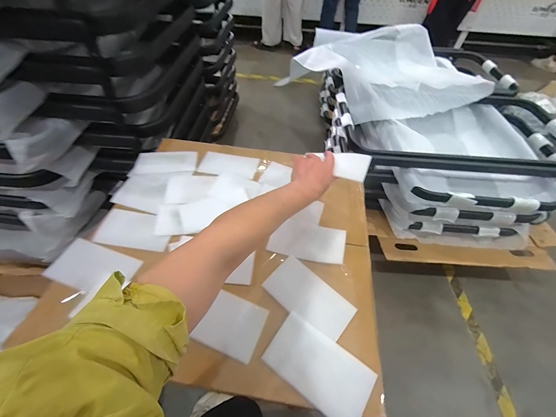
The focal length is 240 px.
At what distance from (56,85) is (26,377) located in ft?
2.213

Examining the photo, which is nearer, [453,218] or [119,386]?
[119,386]

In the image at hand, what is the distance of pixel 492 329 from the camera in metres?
0.955

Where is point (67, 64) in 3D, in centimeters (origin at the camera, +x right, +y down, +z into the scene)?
(-44.5, -30.4, 50.5)

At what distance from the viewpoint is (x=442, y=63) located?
1.538m

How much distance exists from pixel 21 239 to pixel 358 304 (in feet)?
3.439

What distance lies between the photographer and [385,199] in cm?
102.9

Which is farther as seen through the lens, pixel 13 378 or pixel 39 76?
pixel 39 76

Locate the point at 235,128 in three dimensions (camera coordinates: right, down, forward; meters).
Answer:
(-0.302, -0.569, 1.704)

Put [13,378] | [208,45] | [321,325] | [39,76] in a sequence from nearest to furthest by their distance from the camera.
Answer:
[13,378] < [321,325] < [39,76] < [208,45]

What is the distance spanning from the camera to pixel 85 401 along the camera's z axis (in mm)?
139

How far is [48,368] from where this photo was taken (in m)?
0.139

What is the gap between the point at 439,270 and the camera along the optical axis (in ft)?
3.445

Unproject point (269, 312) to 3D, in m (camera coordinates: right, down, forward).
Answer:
(-0.014, 0.167, 0.385)

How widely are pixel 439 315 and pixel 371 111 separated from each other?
928mm

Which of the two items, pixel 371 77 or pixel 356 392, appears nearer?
pixel 356 392

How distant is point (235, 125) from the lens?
1.718 meters

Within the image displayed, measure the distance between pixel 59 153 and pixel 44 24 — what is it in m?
0.292

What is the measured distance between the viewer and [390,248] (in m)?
0.962

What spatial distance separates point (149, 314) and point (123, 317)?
0.71 inches

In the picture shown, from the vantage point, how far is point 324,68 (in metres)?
1.435

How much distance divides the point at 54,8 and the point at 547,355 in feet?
6.017

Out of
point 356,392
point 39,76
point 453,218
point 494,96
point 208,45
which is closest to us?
point 356,392
